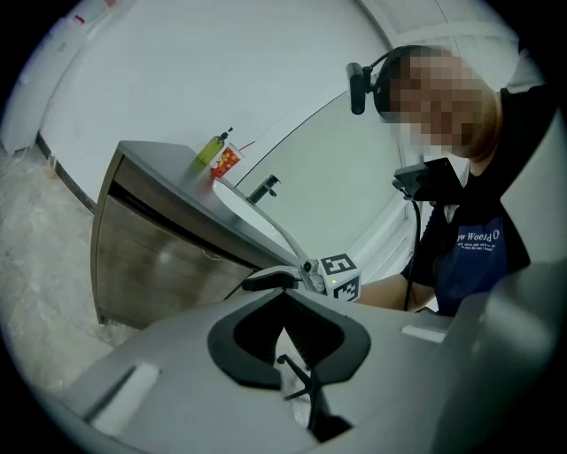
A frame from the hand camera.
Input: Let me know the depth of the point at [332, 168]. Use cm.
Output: 104.6 cm
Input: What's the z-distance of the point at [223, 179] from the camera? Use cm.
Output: 59.6 cm
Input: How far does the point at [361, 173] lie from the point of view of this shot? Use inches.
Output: 47.0 in
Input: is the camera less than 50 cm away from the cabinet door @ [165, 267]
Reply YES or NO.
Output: YES
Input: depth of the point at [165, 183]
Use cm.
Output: 15.6 cm
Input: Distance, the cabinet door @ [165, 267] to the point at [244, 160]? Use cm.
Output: 61.8 cm
